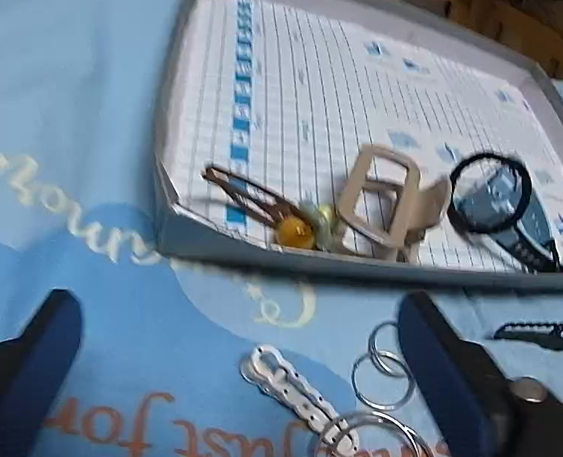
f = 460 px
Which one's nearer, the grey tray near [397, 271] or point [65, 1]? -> the grey tray near [397, 271]
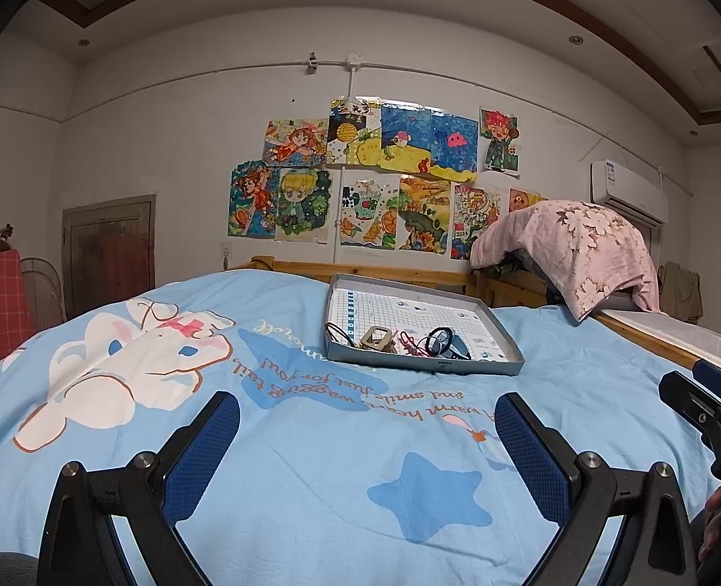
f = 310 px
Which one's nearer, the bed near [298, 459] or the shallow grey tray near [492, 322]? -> the bed
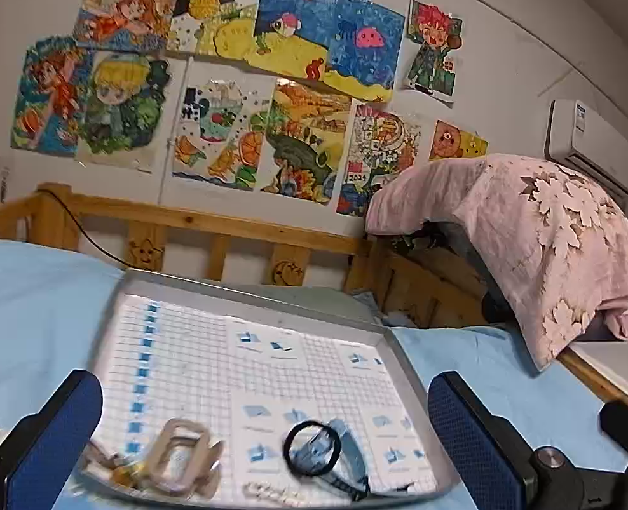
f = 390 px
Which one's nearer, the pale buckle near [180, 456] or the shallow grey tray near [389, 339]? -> the pale buckle
